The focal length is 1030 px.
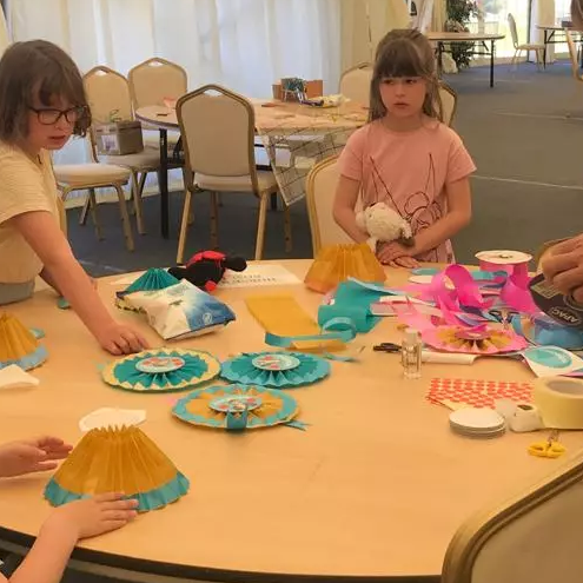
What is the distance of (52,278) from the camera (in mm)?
2348

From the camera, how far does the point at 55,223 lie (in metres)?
2.35

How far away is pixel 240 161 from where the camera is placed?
227 inches

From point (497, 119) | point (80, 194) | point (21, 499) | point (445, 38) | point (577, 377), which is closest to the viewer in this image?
point (21, 499)

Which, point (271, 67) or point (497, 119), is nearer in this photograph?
point (271, 67)

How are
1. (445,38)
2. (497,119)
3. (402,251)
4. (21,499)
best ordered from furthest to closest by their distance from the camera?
(445,38)
(497,119)
(402,251)
(21,499)

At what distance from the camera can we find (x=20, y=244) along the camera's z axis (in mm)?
2499

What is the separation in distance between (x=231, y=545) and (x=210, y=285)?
1248 mm

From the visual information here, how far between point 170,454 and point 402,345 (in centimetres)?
60

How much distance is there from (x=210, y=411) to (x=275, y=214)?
530 centimetres

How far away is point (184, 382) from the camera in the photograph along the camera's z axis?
2.01 metres

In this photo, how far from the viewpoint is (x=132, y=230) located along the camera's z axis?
22.2 feet

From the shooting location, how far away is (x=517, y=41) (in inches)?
732

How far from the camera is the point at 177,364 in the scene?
2.05m

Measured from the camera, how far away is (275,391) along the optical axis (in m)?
1.96

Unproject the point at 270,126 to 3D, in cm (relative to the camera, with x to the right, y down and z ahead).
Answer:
(-12, -92, 573)

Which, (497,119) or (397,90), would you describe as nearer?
(397,90)

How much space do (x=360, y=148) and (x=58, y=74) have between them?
123 centimetres

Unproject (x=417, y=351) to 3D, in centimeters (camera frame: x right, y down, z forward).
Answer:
(25, 12, 205)

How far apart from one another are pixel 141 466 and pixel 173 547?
17 centimetres

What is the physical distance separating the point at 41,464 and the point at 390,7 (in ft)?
26.1

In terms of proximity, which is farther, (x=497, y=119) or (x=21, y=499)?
(x=497, y=119)

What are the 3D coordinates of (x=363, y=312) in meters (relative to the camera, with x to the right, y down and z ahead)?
(0.16, 0.05, 2.35)
